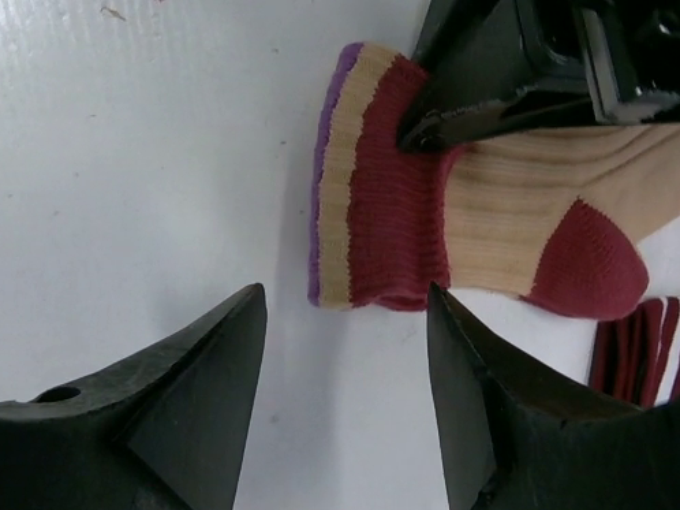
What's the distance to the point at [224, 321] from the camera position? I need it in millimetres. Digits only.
115
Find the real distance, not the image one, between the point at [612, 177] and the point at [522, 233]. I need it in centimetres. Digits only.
5.0
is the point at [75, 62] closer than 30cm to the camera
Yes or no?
Yes
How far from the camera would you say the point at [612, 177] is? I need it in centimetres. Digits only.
22.1
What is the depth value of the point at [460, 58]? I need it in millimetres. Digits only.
127
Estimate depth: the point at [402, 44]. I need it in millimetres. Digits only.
185
